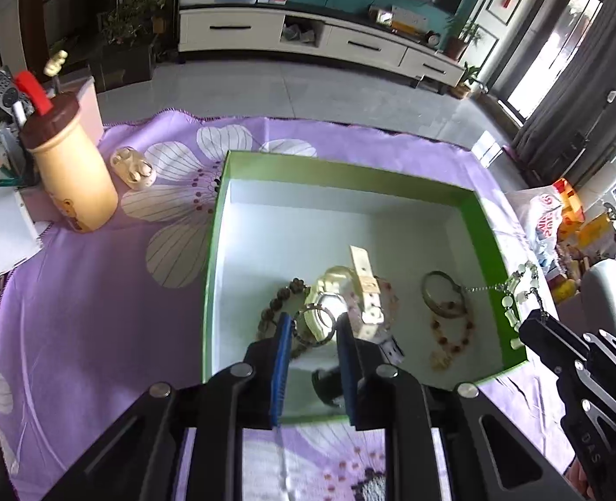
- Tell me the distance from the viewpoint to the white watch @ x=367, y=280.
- About 19.7 centimeters
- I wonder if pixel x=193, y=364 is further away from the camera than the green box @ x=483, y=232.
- No
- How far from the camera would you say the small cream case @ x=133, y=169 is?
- About 25.2 centimeters
